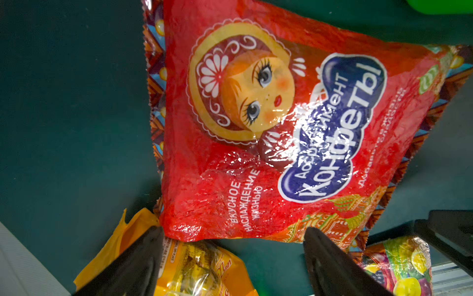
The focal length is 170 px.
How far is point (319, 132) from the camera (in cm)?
11.6
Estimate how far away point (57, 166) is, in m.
0.166
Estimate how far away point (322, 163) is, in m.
0.126
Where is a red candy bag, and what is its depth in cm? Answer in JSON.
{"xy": [299, 102], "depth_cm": 10.7}
